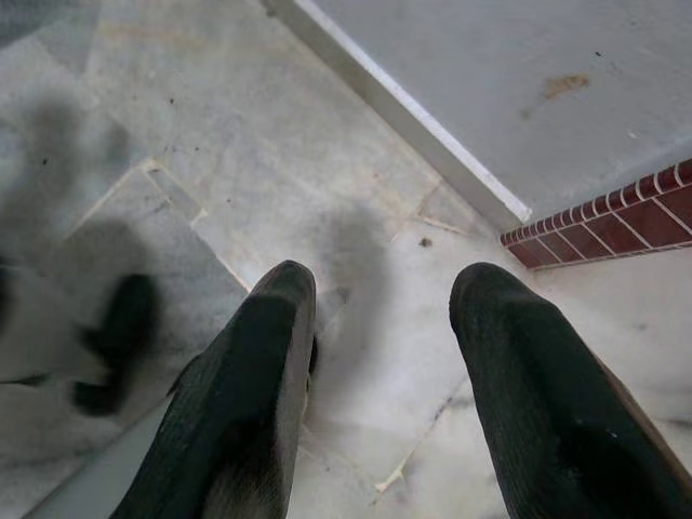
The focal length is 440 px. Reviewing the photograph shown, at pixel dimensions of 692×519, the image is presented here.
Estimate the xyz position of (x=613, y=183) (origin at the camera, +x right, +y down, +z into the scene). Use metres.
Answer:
(0.247, -0.067, 0.393)

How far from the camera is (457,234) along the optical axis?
65.5cm

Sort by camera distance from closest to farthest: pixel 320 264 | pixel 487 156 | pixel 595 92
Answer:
pixel 595 92 → pixel 487 156 → pixel 320 264

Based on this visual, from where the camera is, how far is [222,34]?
0.687m

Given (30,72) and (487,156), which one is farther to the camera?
(30,72)

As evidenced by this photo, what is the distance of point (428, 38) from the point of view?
1.488 ft

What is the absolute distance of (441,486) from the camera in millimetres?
622

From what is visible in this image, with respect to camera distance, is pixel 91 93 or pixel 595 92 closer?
pixel 595 92

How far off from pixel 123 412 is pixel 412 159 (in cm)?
56.1

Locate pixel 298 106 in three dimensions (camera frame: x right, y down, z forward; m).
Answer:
(-0.064, -0.233, 0.675)

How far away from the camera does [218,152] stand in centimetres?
67.0

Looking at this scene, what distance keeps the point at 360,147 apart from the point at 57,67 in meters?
0.487

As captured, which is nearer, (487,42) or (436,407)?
(487,42)

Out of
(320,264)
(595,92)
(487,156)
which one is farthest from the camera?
(320,264)

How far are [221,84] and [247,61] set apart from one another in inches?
2.17

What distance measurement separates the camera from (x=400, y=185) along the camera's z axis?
0.662m

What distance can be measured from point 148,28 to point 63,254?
1.231 ft

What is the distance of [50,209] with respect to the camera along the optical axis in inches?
26.09

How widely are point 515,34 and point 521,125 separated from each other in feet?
0.353

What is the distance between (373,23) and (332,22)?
0.101 m

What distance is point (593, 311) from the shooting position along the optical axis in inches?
25.29

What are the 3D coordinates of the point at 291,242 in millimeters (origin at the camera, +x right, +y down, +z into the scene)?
(-74, -22, 656)

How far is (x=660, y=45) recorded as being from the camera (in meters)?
0.273
